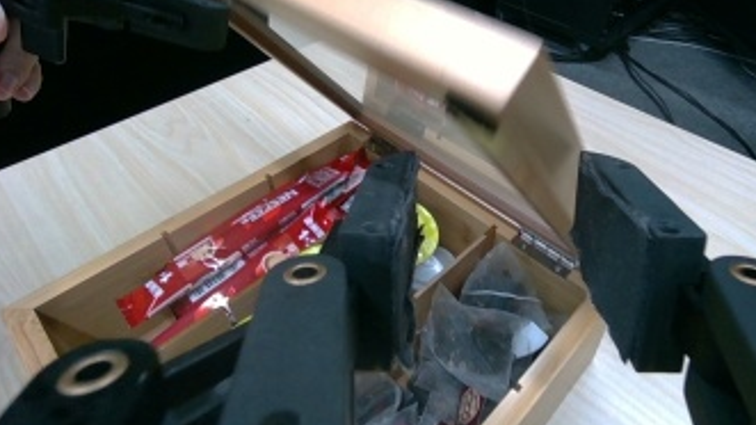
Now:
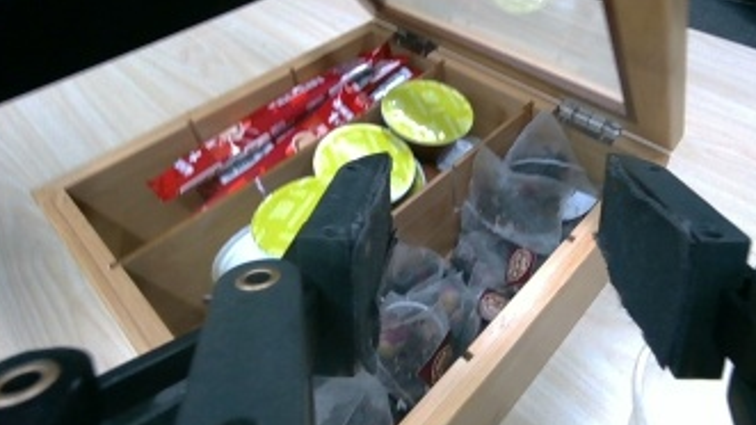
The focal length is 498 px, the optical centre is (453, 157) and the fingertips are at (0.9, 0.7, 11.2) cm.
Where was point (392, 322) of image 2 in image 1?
out of view
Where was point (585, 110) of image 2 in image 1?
[544, 239]
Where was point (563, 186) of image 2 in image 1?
[518, 319]
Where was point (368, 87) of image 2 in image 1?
[341, 199]
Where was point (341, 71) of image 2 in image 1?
[315, 183]
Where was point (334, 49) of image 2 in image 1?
[310, 153]
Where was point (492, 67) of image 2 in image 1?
[459, 184]
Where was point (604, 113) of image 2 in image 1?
[556, 246]
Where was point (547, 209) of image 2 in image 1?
[499, 347]
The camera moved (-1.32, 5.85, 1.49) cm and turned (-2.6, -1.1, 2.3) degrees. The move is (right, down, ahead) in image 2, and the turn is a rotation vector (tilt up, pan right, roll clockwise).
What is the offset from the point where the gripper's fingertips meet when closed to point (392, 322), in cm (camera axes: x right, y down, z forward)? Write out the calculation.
In image 1: out of view, so can't triangulate
Depth by eye: about 20.1 cm
Right of the camera = (x - centre x) * depth / focal length = (392 - 453) * 20.1 / 498 = -2.5 cm
Down from the camera = (y - centre y) * depth / focal length = (322 - 157) * 20.1 / 498 = 6.7 cm
From the fingertips = (right, down, depth) - fingertips = (-2.5, 6.7, 20.1) - (0.9, 0.7, 11.2) = (-3.4, 6.0, 8.9) cm
Between the fingers? no
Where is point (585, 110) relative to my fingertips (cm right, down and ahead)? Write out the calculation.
In image 1: (544, 239)
Lens distortion: small
Corrected for the turn = (544, 239) rotated by (2.6, 1.1, -2.3) degrees = (556, 212)
Disparity in y = 212 - 110 = 102 px
Pixels from centre = 212 - 157 = 55 px
Depth = (focal length * move down - pixels from centre * move ahead) / disparity = (498 * 5.85 - 55 * 1.49) / 102 = (2913.3 - 81.95) / 102 = 2831.35 / 102 = 27.8 cm
Right of the camera = (x - centre x) * depth / focal length = (585 - 453) * 27.8 / 498 = 7.4 cm
Down from the camera = (y - centre y) * depth / focal length = (110 - 157) * 27.8 / 498 = -2.6 cm
From the fingertips = (right, down, depth) - fingertips = (7.4, -2.6, 27.8) - (0.9, 0.7, 11.2) = (6.5, -3.3, 16.6) cm
Between the fingers? no
